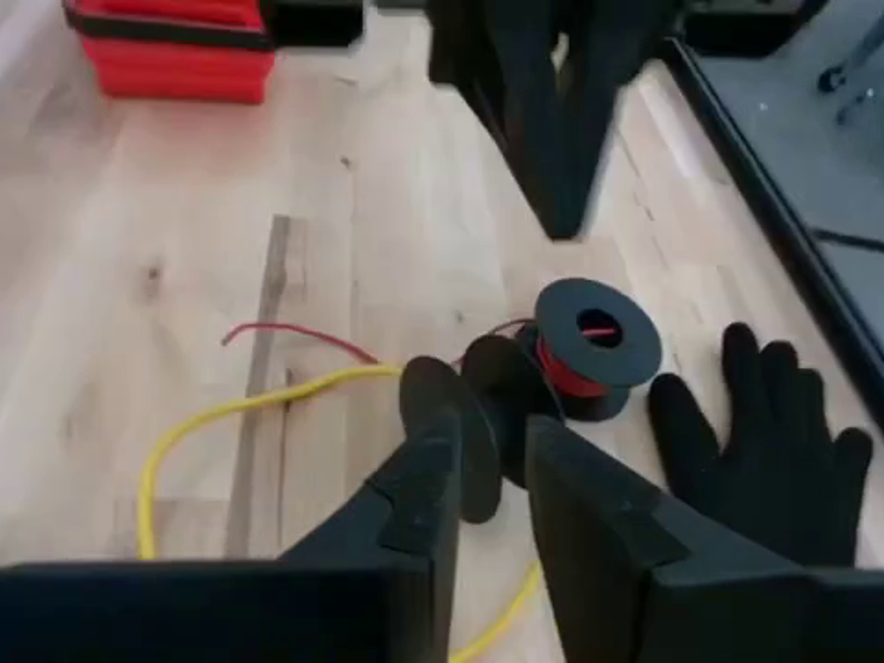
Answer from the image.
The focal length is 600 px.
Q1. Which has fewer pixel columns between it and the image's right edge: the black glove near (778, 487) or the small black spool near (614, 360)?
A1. the black glove

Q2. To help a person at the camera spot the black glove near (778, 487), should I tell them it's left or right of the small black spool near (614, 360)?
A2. right

